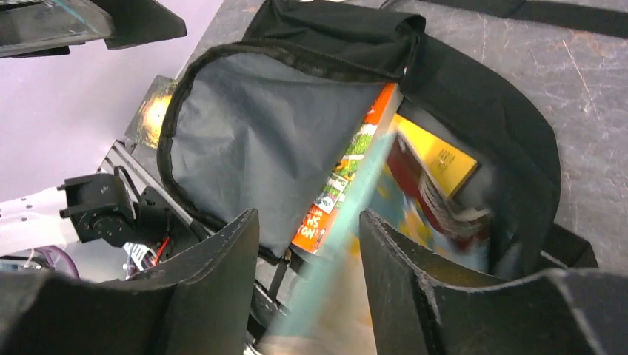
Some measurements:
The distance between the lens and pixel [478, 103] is 30.7 cm.
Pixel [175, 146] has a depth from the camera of 27.5 cm.
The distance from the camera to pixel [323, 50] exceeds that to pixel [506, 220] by 10.0 cm.
